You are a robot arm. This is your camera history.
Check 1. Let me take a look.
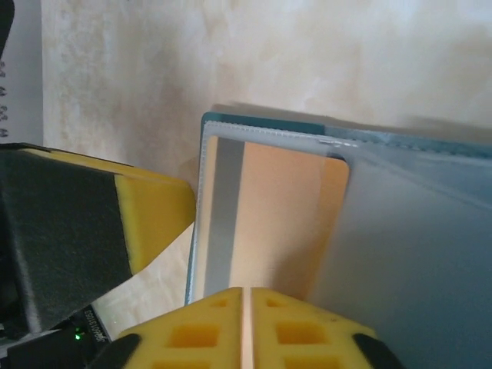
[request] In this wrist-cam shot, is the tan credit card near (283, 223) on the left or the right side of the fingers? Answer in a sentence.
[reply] To center on the tan credit card near (283, 223), the arm must translate right.
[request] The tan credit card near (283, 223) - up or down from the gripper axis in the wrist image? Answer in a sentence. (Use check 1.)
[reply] In my own camera frame, to point at the tan credit card near (283, 223) I have to go up.
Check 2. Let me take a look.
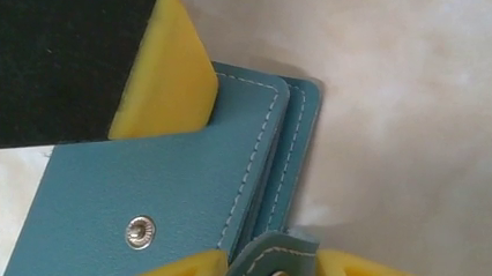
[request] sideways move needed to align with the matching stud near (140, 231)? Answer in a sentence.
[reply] For the fingers to line up with the matching stud near (140, 231), the hand should shift 3.6 cm left.
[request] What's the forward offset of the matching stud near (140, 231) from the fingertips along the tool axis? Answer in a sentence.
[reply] In the gripper's forward direction, the gap from the tips to the matching stud near (140, 231) measures 2.7 cm.
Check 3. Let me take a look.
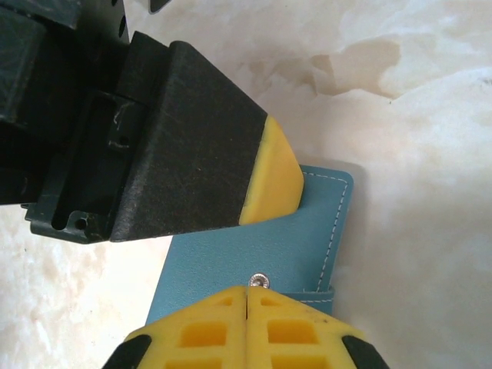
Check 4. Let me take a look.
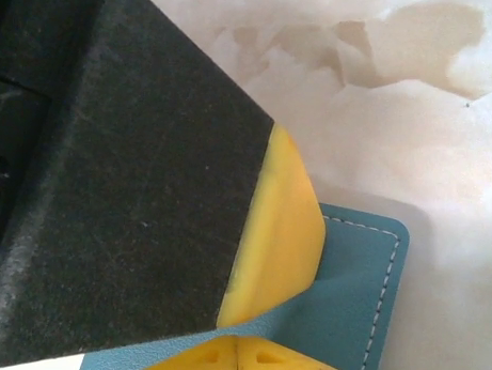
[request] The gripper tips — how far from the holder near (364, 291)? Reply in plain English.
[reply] Straight-line range from the fingertips to the holder near (364, 291): 3.4 cm.
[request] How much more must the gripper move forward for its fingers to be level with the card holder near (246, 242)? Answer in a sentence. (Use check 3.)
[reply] Depth-wise, along the approach, the card holder near (246, 242) lies in front of the fingers by 4.0 cm.
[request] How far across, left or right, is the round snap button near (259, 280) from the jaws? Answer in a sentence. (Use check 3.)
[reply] Relative to the jaws, the side-to-side position of the round snap button near (259, 280) is 0.5 cm right.
